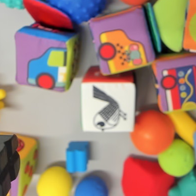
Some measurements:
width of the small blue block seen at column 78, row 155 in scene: 3.8 centimeters
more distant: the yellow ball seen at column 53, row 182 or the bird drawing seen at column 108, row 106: the yellow ball
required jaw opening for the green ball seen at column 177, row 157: 5.8 centimeters
